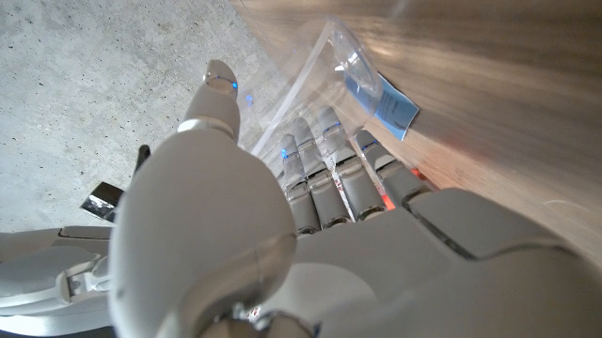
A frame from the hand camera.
More than 4.2 cm between the camera and the wooden table at (x=489, y=84)?
yes

What is the range offset of the spot at (x=459, y=179) behind the spot at (x=478, y=115)? Answer in a sentence.
The depth offset of the spot at (x=459, y=179) relative to the spot at (x=478, y=115) is 6.1 cm.

Which lies at a shorter distance from the camera: the spot at (x=536, y=191) or the spot at (x=438, y=136)? Answer in a sentence.
Between the spot at (x=536, y=191) and the spot at (x=438, y=136), the one that comes first in depth is the spot at (x=536, y=191).

The spot at (x=445, y=41) is how far from the camera? Answer in a sentence.
The distance from the camera to the spot at (x=445, y=41) is 8.9 cm.

Depth reading at the spot at (x=459, y=21)? Answer in a sentence.
The range from the camera to the spot at (x=459, y=21) is 7.7 cm.

Camera-to-spot at (x=143, y=68) range? Answer in a sentence.
From the viewpoint of this photo, the spot at (x=143, y=68) is 62.5 cm away.

In the actual world, the wooden table at (x=489, y=84) is how far from the spot at (x=459, y=179)? Answer in a sentence.
Between the wooden table at (x=489, y=84) and the spot at (x=459, y=179), the distance is 9.9 cm.

Estimate the real-world distance between the spot at (x=445, y=41) and the spot at (x=478, y=115). Answer in a sentence.
From the spot at (x=445, y=41) to the spot at (x=478, y=115) it is 3.8 cm.

